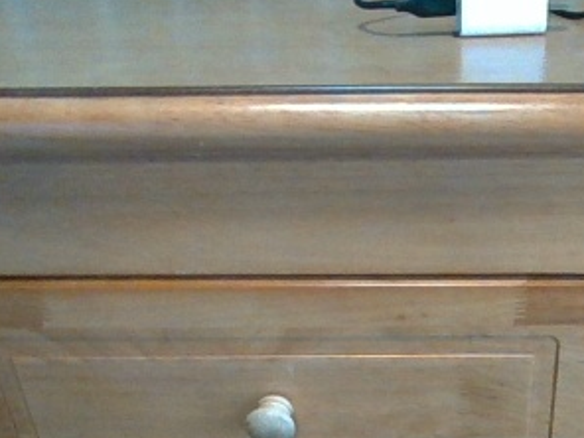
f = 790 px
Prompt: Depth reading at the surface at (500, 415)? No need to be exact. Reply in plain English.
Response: That's 396 millimeters.

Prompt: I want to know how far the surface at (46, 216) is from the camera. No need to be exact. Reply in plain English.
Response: I'd say 386 millimeters.

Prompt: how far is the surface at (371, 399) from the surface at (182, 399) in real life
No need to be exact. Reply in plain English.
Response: Looks like 100 millimeters.

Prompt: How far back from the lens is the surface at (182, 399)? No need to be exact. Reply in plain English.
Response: I'd estimate 422 millimeters.

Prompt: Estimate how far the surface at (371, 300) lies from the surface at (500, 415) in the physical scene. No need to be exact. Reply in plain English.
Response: Just about 97 millimeters.

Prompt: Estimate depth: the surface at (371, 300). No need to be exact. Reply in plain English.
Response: 378 millimeters or so.

